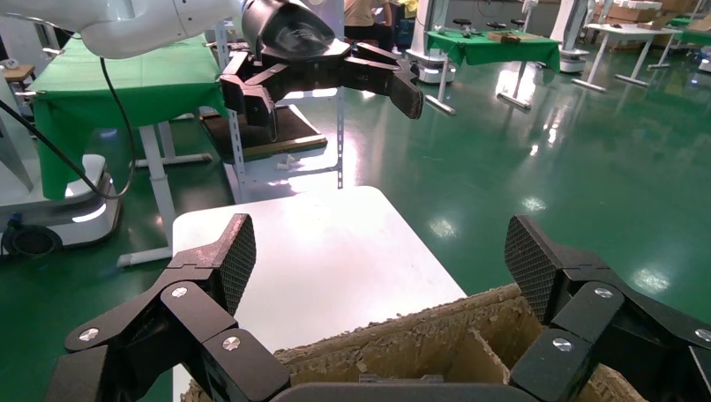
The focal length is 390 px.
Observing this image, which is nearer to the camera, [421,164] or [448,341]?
[448,341]

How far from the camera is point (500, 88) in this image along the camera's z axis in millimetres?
4319

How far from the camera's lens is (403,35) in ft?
16.981

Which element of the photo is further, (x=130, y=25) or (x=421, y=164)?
(x=421, y=164)

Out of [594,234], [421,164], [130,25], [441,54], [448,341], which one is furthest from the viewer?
[441,54]

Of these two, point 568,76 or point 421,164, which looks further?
point 568,76

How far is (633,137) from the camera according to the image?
3.274 metres

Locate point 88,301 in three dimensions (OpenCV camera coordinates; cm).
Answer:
(-105.0, 39.4, 149.5)

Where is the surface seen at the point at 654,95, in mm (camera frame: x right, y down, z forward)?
(3372, -1191, 4312)

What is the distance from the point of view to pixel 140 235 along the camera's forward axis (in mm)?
1834

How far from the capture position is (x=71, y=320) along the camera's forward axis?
1.421m

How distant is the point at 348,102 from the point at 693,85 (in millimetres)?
4315

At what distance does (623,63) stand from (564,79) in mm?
1518

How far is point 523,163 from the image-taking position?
2.815 meters

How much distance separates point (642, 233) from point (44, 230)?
2972 mm

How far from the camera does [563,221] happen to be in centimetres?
222.6

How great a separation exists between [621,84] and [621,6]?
1371 millimetres

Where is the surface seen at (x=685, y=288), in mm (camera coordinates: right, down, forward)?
(1561, 415, 1803)

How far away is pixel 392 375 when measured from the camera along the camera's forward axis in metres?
0.419

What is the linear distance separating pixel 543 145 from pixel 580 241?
4.065 ft

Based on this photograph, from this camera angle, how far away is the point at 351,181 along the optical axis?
2530 millimetres

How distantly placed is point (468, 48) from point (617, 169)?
1503 mm

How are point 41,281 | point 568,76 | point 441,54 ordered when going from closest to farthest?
point 41,281 → point 441,54 → point 568,76
